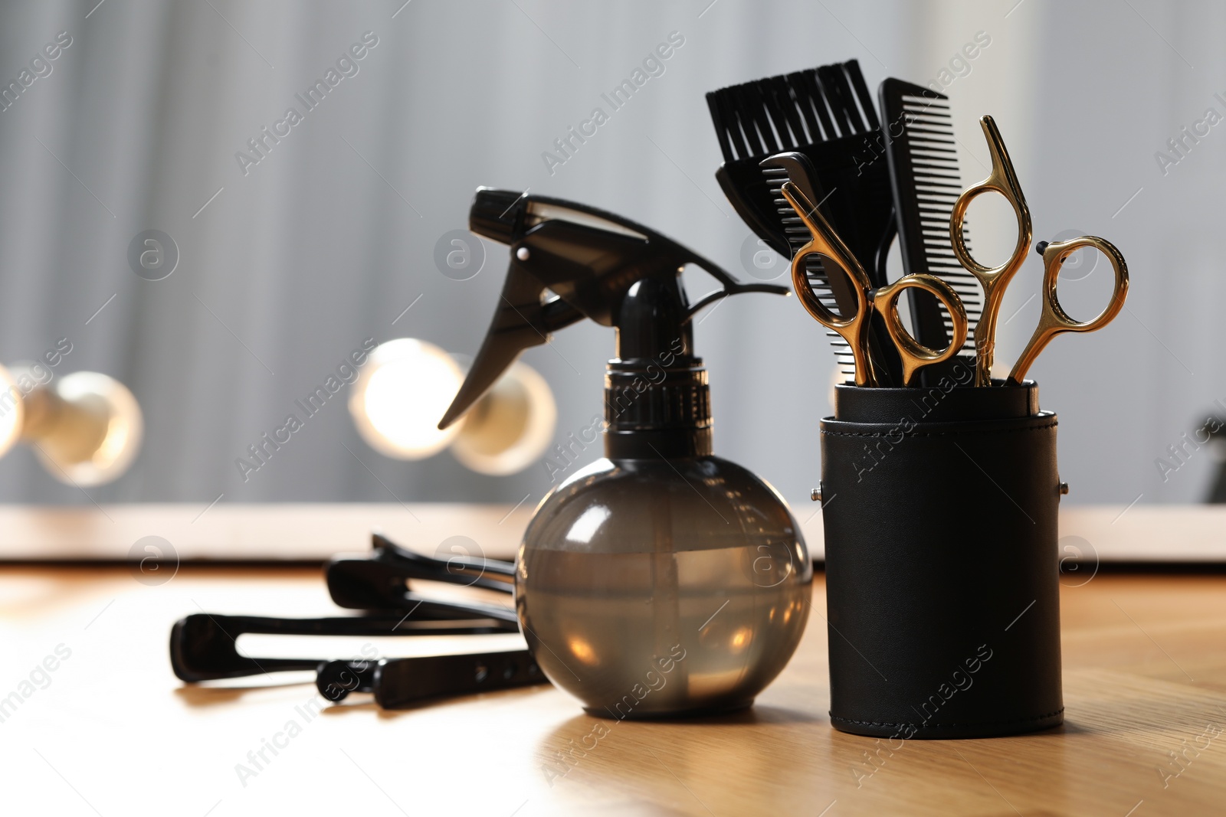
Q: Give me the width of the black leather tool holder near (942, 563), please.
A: Approximately 6.4 cm.
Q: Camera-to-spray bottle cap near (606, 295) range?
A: Approximately 56.4 cm.
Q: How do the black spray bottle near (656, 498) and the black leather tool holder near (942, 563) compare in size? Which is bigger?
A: The black spray bottle.
